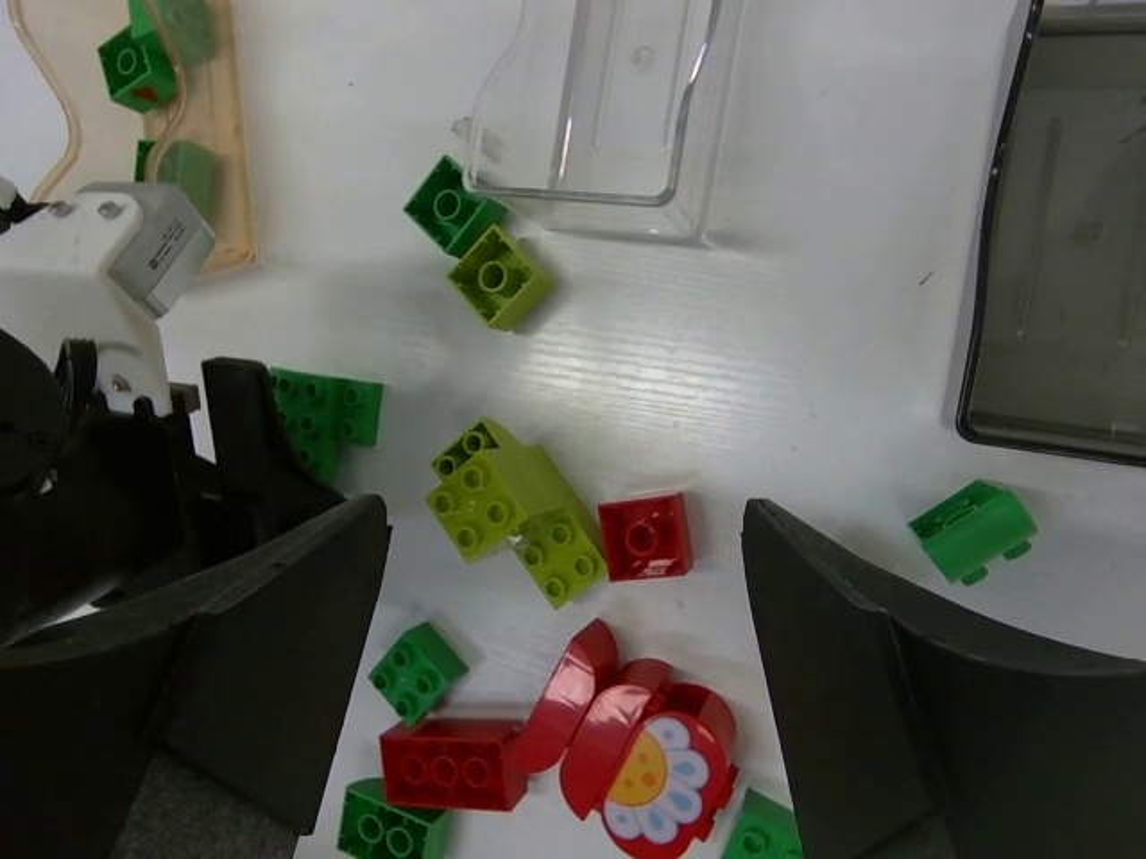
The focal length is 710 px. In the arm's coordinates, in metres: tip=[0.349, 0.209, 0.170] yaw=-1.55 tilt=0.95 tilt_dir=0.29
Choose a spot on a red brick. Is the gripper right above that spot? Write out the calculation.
Red brick: pixel (645, 532)
Where the gripper would land: (707, 481)
Offset right in the picture ≈ -0.022 m
Offset up in the picture ≈ -0.020 m
Picture right, in the arm's axes = (cos(yaw), sin(yaw)) = (cos(-1.55), sin(-1.55)) = (0.021, -1.000)
Picture up, in the arm's axes = (-sin(yaw), cos(yaw)) = (1.000, 0.021)
Move = offset right * picture right + offset up * picture up = -0.022 * (0.021, -1.000) + (-0.020) * (1.000, 0.021) = (-0.020, 0.022) m
Target = tip + move = (0.349, 0.209) + (-0.020, 0.022) = (0.329, 0.231) m
Distance to move = sqrt((-0.020)^2 + 0.022^2) = 0.030 m
Lined up (within 0.02 m)? 0.030 >= 0.02, so no
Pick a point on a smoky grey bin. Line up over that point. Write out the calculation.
Smoky grey bin: pixel (1075, 269)
Where the gripper would land: (707, 481)
Offset right in the picture ≈ 0.132 m
Offset up in the picture ≈ 0.077 m
Picture right, in the arm's axes = (cos(yaw), sin(yaw)) = (cos(-1.55), sin(-1.55)) = (0.021, -1.000)
Picture up, in the arm's axes = (-sin(yaw), cos(yaw)) = (1.000, 0.021)
Move = offset right * picture right + offset up * picture up = 0.132 * (0.021, -1.000) + 0.077 * (1.000, 0.021) = (0.080, -0.130) m
Target = tip + move = (0.349, 0.209) + (0.080, -0.130) = (0.429, 0.079) m
Distance to move = sqrt(0.080^2 + (-0.130)^2) = 0.153 m
Already lined up (within 0.02 m)? 0.153 >= 0.02, so no
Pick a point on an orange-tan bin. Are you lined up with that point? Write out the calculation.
Orange-tan bin: pixel (233, 217)
Where the gripper would land: (707, 481)
Offset right in the picture ≈ -0.248 m
Offset up in the picture ≈ 0.135 m
Picture right, in the arm's axes = (cos(yaw), sin(yaw)) = (cos(-1.55), sin(-1.55)) = (0.021, -1.000)
Picture up, in the arm's axes = (-sin(yaw), cos(yaw)) = (1.000, 0.021)
Move = offset right * picture right + offset up * picture up = -0.248 * (0.021, -1.000) + 0.135 * (1.000, 0.021) = (0.130, 0.251) m
Target = tip + move = (0.349, 0.209) + (0.130, 0.251) = (0.479, 0.460) m
Distance to move = sqrt(0.130^2 + 0.251^2) = 0.283 m
Lined up (within 0.02 m)? 0.283 >= 0.02, so no
